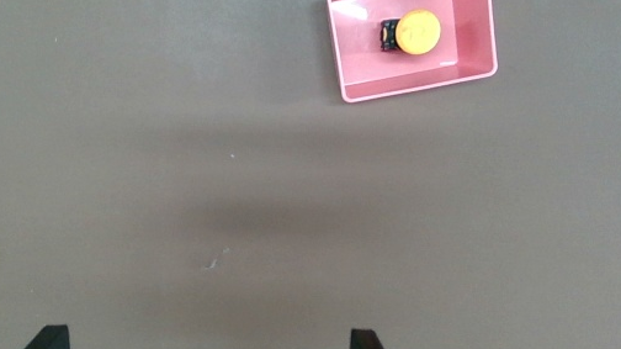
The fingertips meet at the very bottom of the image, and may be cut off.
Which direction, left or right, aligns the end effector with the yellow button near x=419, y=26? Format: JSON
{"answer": "right"}

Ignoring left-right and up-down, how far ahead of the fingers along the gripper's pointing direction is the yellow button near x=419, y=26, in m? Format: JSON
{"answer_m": 0.275}

